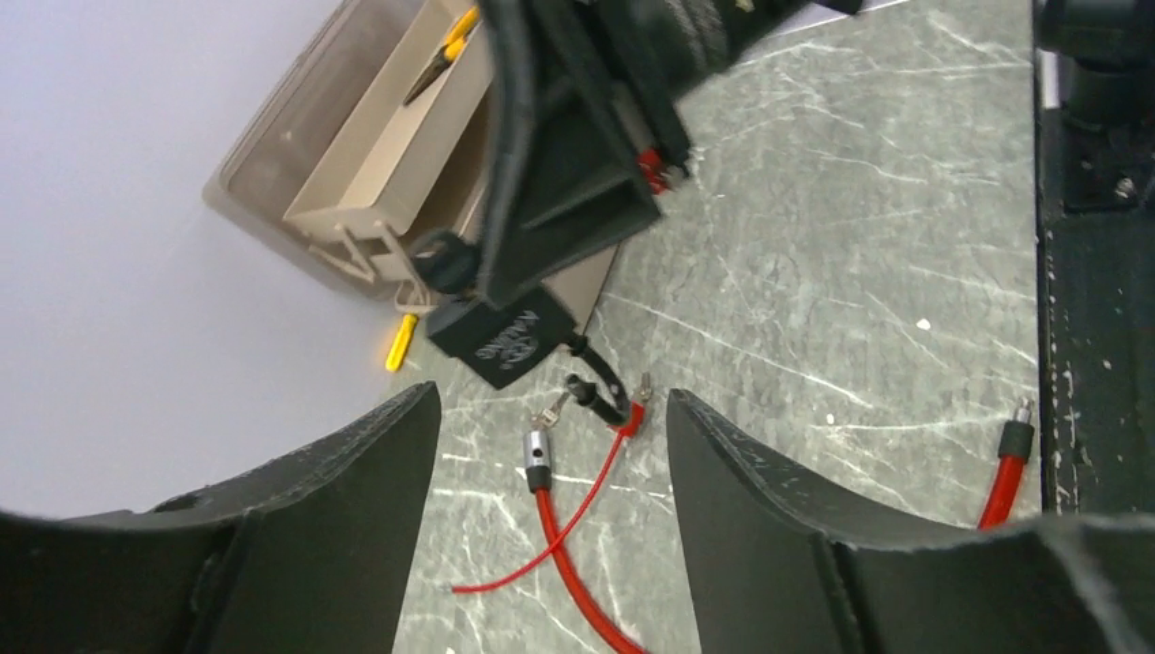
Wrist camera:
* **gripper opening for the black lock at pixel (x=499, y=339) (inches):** 2
